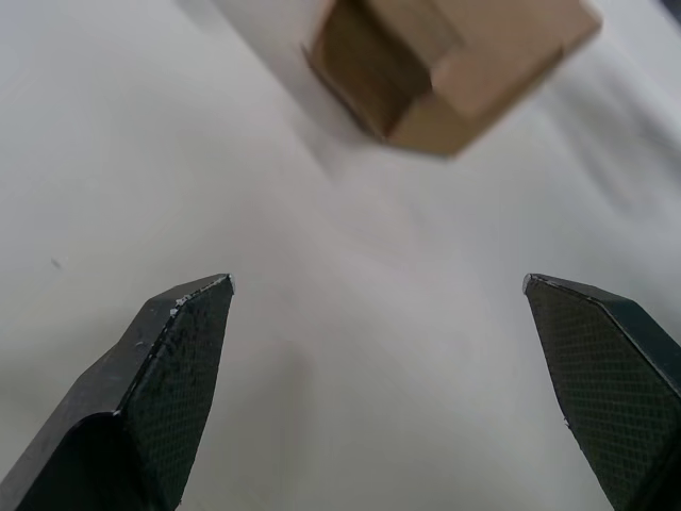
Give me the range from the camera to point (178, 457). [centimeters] 6.9 centimeters
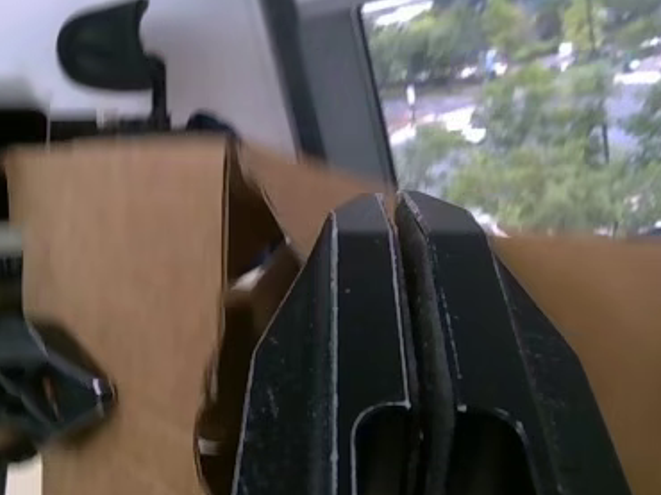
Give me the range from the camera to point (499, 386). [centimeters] 6.5 centimeters
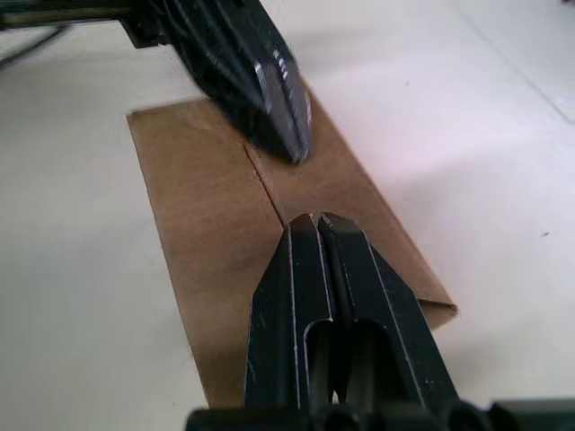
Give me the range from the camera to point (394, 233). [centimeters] 10.9 centimeters
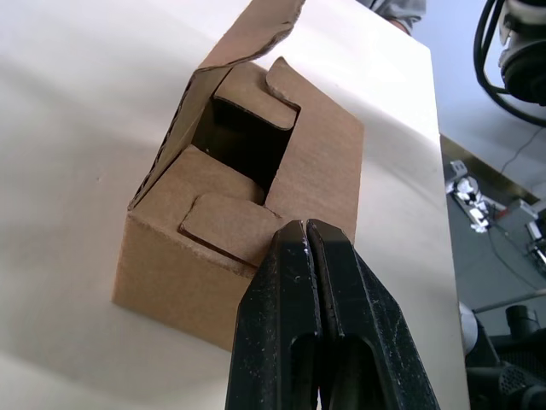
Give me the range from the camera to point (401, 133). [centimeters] 31.1 centimeters
